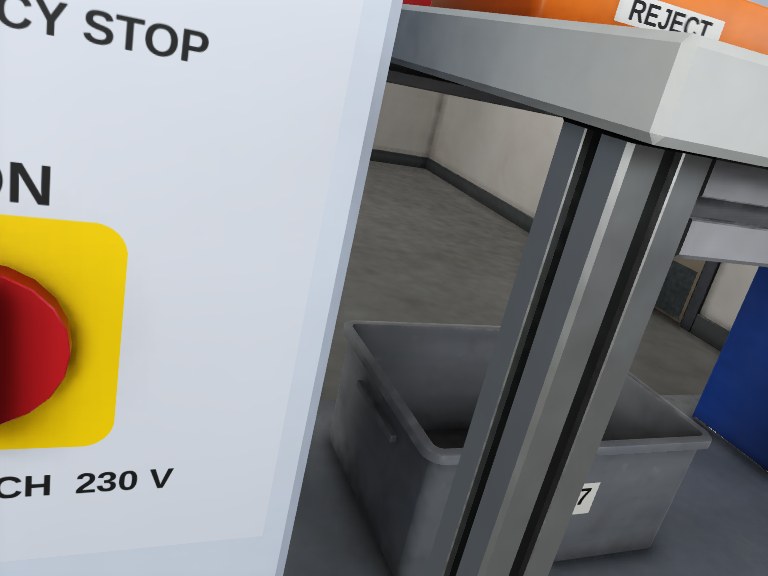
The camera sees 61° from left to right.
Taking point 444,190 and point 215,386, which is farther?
point 444,190

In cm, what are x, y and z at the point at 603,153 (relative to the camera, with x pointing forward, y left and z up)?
(22.7, -7.6, 4.7)

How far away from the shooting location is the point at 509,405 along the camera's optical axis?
0.926 feet

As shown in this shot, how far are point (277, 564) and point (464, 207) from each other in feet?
11.53

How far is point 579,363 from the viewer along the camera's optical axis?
0.817 ft

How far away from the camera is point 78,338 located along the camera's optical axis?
0.678 ft

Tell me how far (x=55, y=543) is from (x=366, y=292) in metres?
1.93

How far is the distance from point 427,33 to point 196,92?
0.518ft

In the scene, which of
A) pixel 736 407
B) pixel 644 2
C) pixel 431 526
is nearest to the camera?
pixel 644 2

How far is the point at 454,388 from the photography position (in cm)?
99.4

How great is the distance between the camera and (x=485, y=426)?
28.4 cm

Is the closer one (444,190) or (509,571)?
(509,571)

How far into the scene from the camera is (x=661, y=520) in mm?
843

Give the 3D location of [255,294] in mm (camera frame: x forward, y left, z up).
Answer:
(222, 44, -2)

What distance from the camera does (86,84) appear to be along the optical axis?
0.18 metres

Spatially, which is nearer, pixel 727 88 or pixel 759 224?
pixel 727 88

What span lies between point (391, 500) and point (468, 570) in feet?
1.51

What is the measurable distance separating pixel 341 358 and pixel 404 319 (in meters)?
0.38

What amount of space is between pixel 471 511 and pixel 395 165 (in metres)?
4.28

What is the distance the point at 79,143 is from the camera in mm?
184

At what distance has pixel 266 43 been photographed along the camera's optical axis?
191mm

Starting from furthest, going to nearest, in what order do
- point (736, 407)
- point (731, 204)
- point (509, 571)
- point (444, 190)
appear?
point (444, 190), point (736, 407), point (509, 571), point (731, 204)

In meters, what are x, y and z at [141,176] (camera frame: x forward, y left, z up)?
(0.193, 0.072, 0.033)
